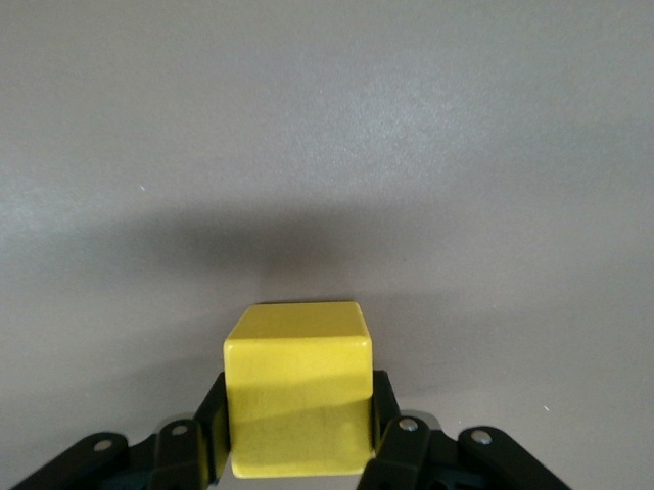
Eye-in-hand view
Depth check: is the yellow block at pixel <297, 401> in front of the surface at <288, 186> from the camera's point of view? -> yes
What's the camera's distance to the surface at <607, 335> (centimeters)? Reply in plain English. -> From the lens, the surface at <607, 335> is about 18.3 cm away.
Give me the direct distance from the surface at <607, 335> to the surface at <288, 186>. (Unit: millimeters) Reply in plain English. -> Taking depth into account, the surface at <607, 335> and the surface at <288, 186> are 163 mm apart.
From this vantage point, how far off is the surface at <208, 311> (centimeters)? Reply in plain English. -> Relative to the camera, the surface at <208, 311> sits at a depth of 17.8 cm.
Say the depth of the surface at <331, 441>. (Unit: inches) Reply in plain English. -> The surface at <331, 441> is at a depth of 5.4 in.
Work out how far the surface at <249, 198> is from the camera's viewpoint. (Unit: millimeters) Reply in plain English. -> The distance between the lens and the surface at <249, 198> is 171 mm.
